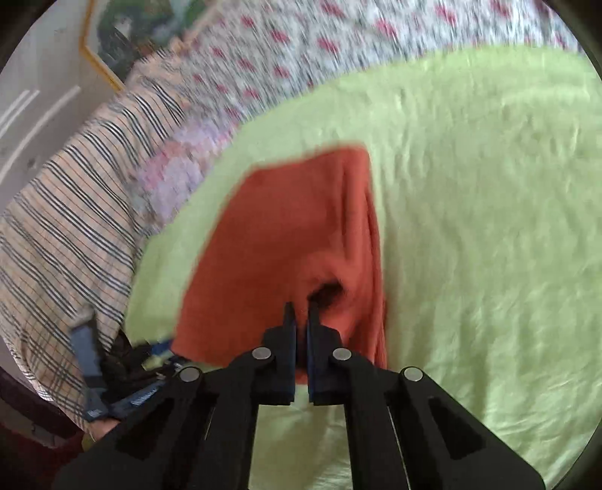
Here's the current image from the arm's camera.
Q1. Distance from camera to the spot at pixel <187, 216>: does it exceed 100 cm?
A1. No

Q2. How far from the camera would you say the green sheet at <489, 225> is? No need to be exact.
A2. 13 cm

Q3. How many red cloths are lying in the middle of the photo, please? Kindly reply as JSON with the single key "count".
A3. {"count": 1}

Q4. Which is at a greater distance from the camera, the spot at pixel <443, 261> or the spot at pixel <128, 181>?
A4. The spot at pixel <128, 181>

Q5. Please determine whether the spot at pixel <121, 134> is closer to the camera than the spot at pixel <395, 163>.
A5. No

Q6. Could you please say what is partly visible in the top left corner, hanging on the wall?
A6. A framed picture

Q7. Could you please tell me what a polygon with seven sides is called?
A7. A heptagon

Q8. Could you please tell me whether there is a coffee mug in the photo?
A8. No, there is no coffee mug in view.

